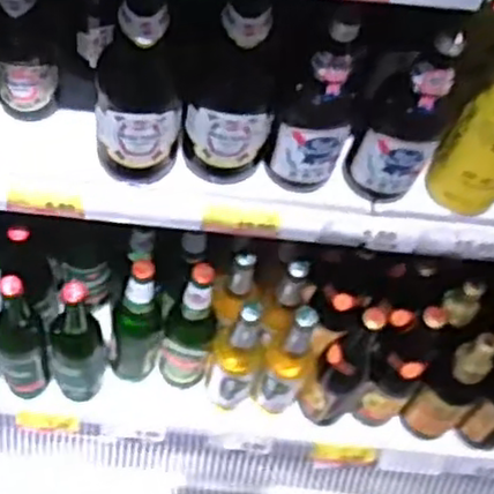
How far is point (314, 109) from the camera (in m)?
0.757
